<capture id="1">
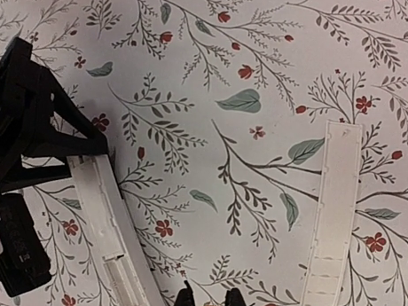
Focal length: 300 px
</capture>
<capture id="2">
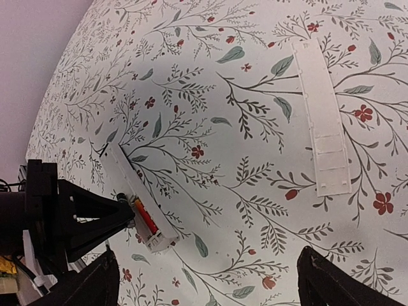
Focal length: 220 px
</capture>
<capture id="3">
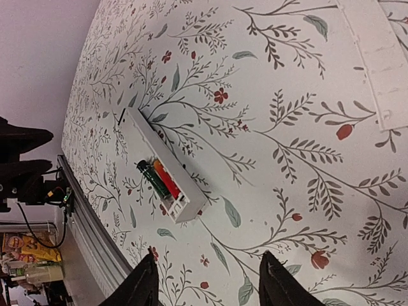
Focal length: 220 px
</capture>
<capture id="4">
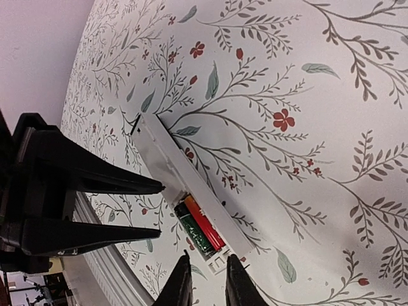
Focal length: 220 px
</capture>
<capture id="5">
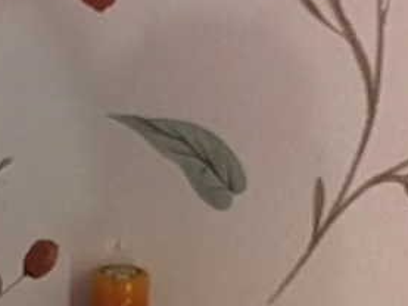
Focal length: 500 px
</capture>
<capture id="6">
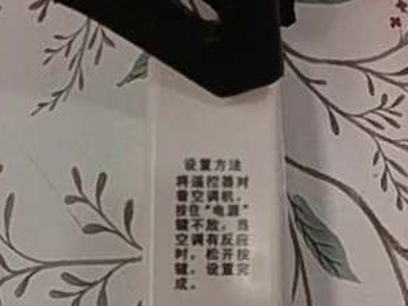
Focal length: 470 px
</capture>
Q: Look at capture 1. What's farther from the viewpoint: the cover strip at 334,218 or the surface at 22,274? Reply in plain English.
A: Comparing how far the cover strip at 334,218 and the surface at 22,274 are from the camera, the farther is the cover strip at 334,218.
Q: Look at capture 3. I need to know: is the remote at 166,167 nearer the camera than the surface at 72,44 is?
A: yes
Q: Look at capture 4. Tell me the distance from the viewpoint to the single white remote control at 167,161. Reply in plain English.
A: The camera's distance to the single white remote control at 167,161 comes out to 16.4 centimeters.
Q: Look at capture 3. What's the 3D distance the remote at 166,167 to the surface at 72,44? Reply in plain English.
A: The Euclidean distance from the remote at 166,167 to the surface at 72,44 measures 72.5 centimeters.
